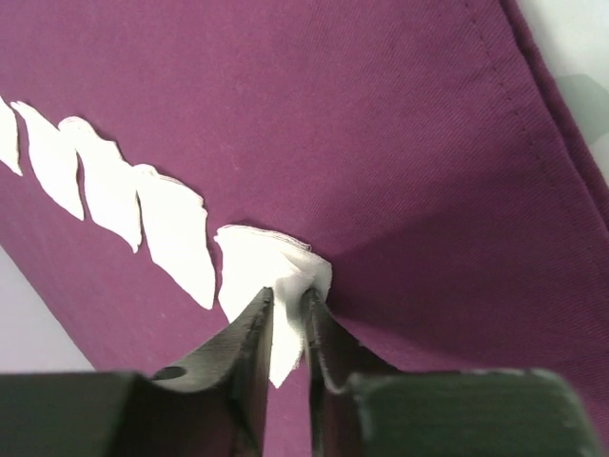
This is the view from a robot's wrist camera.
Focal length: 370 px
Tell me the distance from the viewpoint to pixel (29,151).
24.5 centimeters
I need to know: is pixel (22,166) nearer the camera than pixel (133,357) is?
yes
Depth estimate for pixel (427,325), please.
12.2 centimeters
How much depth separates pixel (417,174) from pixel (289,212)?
3.5 centimeters
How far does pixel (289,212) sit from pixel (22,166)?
25.1 centimeters
